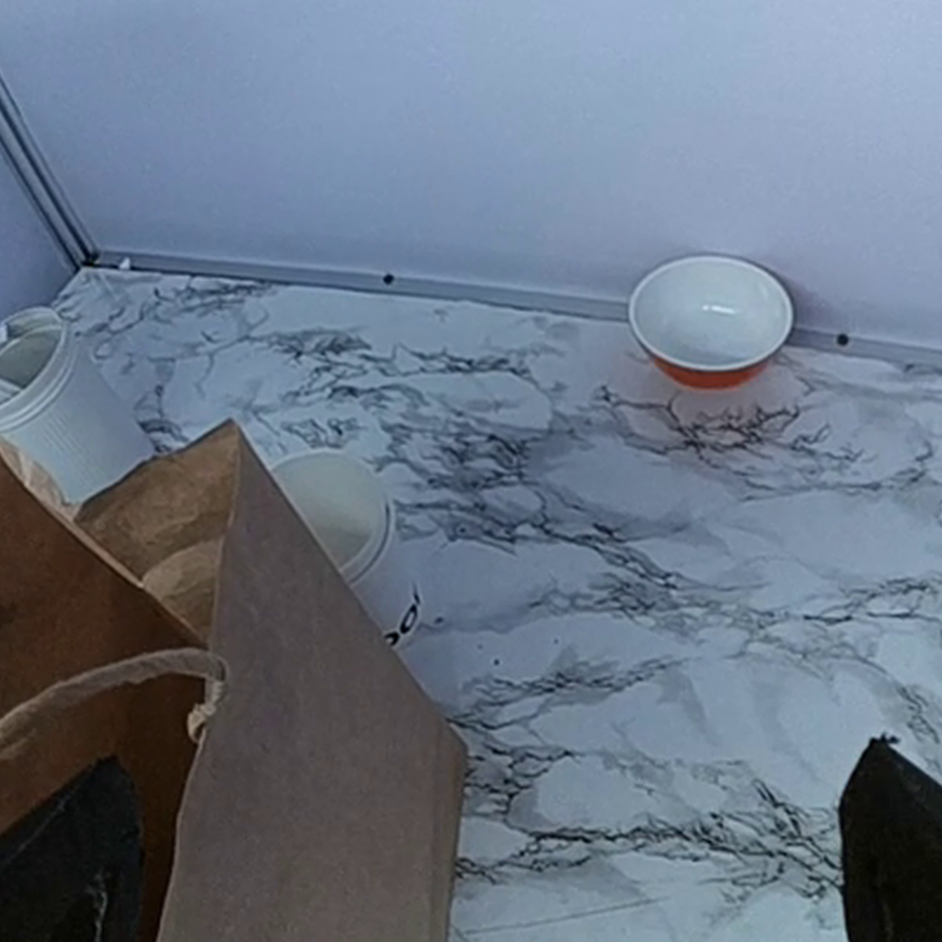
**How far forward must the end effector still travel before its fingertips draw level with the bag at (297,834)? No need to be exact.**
7 centimetres

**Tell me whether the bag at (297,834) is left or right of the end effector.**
Left

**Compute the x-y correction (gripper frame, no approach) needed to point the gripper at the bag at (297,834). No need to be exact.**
Left by 5 centimetres, down by 11 centimetres

